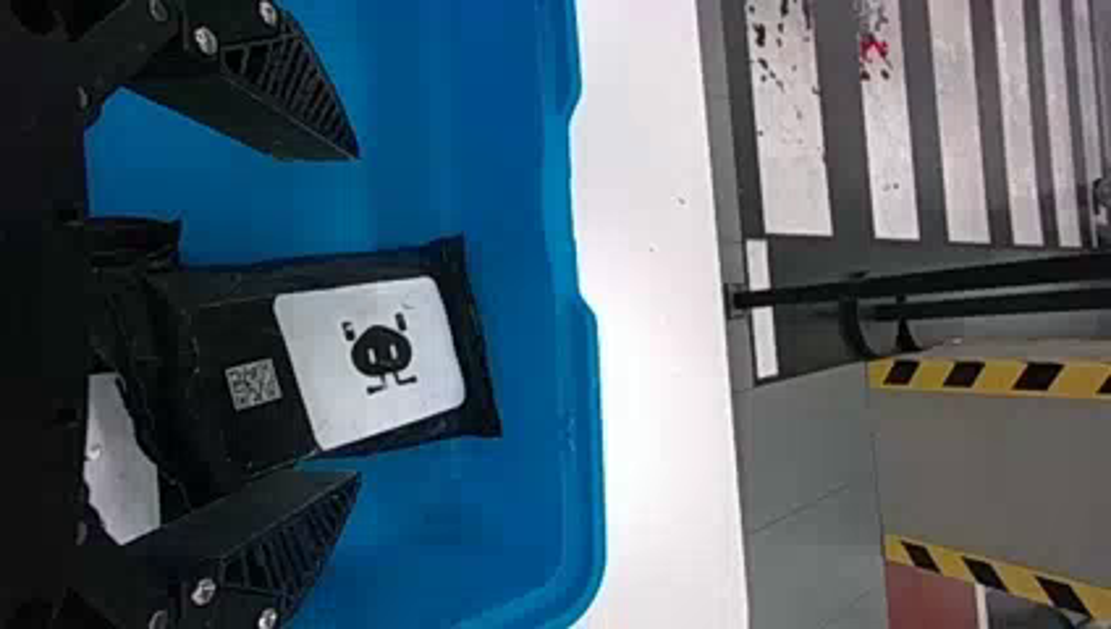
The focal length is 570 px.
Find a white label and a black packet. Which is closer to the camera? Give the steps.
White label: at (368, 334), depth ≈ 20.9 cm
Black packet: at (292, 360), depth ≈ 18.9 cm
Compare the depths: 18.9 < 20.9
Closer to the camera: black packet
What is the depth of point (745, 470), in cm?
160.4
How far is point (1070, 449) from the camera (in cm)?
160.4
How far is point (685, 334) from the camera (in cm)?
36.4
